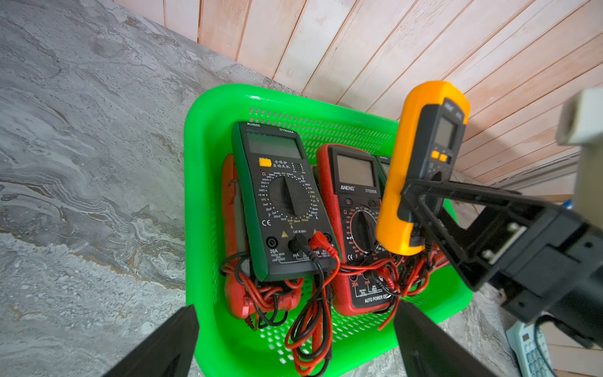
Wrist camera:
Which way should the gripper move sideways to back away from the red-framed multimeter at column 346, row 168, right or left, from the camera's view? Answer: Left.
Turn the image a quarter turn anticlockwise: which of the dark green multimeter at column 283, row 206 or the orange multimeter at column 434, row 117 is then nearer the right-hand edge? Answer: The dark green multimeter.
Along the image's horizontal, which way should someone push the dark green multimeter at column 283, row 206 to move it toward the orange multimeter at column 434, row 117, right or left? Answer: Right.
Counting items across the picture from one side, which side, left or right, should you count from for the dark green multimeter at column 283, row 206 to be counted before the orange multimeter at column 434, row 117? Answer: Left.
